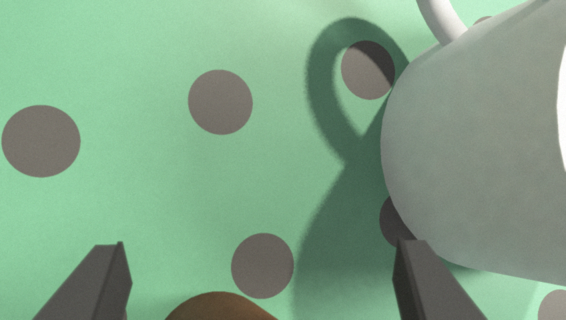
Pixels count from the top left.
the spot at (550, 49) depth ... 5.1 in
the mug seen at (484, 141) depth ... 5.8 in
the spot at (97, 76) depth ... 6.8 in
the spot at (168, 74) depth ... 7.0 in
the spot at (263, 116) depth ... 7.4 in
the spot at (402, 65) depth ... 8.1 in
